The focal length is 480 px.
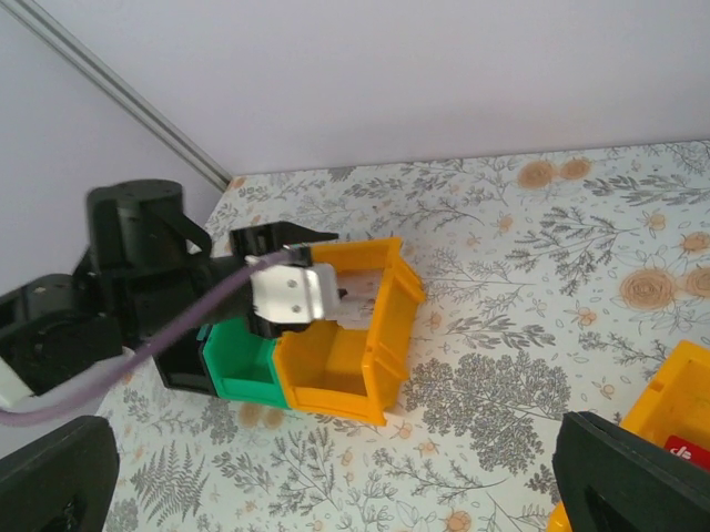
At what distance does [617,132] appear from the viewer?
49.2 centimetres

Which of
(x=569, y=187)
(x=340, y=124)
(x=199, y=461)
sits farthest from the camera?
(x=340, y=124)

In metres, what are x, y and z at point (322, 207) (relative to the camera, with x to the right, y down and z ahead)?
(-0.050, -0.088, 0.722)

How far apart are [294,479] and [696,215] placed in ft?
1.489

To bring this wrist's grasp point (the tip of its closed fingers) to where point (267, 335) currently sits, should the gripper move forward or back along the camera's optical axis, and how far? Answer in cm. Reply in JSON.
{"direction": "forward", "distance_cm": 32.7}

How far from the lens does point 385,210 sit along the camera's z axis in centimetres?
64.2

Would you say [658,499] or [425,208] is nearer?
[658,499]

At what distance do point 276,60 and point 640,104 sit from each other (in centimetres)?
40.3

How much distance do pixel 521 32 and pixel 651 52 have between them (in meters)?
0.105

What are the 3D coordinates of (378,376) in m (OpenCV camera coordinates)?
(0.021, 0.102, 0.442)

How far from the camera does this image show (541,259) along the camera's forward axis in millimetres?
479

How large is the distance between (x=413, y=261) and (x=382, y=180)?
0.162 metres

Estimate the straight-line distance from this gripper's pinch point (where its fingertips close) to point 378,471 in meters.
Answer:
0.394

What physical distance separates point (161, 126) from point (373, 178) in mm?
426

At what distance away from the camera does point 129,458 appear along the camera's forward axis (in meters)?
0.665

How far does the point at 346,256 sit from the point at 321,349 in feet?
0.363

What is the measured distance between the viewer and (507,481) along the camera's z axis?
0.390 meters

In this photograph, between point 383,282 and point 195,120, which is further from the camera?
point 195,120

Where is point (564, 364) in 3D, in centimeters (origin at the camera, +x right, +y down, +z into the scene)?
(17.8, 8.4, 41.5)

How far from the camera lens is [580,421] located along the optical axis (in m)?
0.091

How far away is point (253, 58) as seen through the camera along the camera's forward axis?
604mm

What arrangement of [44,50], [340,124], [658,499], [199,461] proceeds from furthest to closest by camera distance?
[44,50] > [340,124] > [199,461] > [658,499]

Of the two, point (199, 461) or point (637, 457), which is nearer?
point (637, 457)

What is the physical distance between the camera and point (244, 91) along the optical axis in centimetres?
67.8

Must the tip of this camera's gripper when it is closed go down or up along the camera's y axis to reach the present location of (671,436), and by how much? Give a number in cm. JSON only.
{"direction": "down", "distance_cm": 8.1}

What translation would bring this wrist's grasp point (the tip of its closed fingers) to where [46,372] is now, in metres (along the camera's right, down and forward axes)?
(-0.199, 0.035, 0.204)

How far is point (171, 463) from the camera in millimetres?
610
